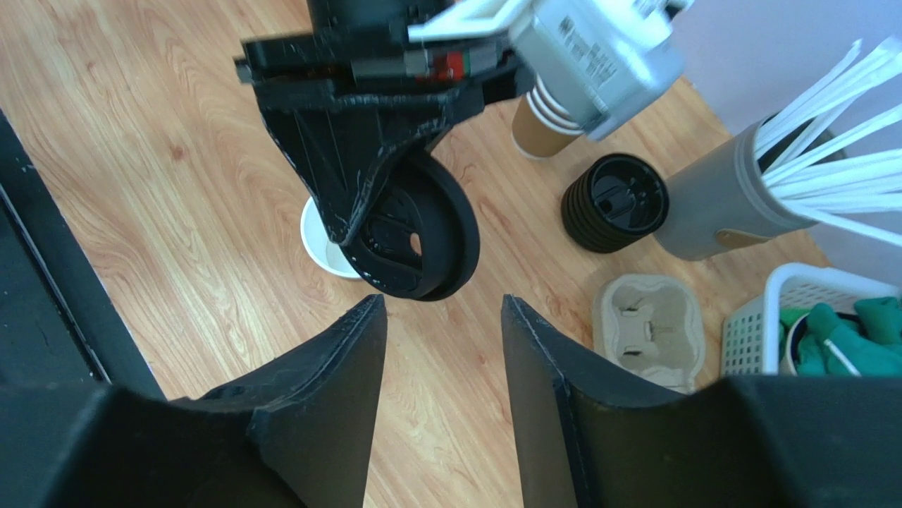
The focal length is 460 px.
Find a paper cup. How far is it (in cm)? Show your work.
Location: (327, 259)
Edges: (302, 213), (341, 277)
Apparent size = sqrt((341 - 302)^2 + (277 - 213)^2) = 75 px
Physical size ≈ 7.2 cm
Depth = focal length * physical size / apparent size = 460 * 7.2 / 75 = 44.2 cm
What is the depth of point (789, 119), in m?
0.41
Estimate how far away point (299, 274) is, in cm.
45.2
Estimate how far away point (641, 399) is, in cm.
6.6
